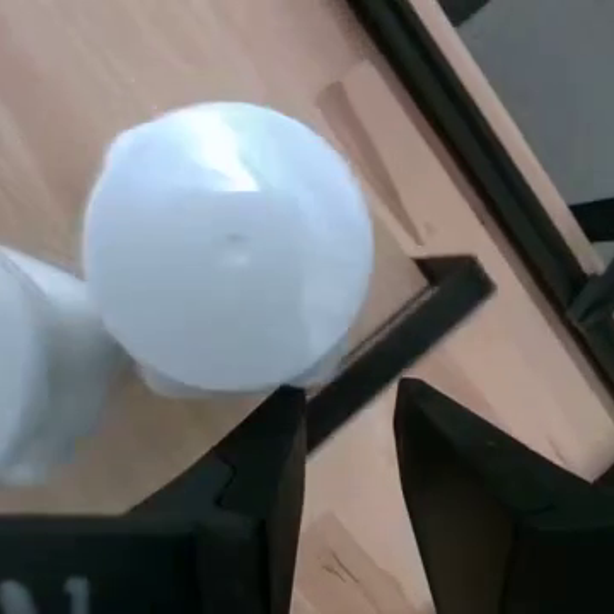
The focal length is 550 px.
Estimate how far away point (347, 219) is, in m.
0.084
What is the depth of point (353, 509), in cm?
32.1
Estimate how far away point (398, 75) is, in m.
0.314
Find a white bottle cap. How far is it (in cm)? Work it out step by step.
Position in the image: (227, 253)
Edge pixels: (85, 238), (372, 256)
Span in pixels = √((372 - 85)² + (256 - 238)²) = 288 px
True span ≈ 4.3 cm
Distance from the camera = focal length × true span / span in pixels = 550 × 4.3 / 288 = 8.2 cm
